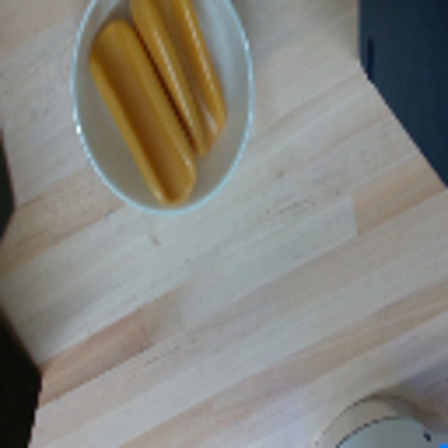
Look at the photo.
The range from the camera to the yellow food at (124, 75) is 27.2 cm.
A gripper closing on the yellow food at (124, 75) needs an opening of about 3.2 cm.
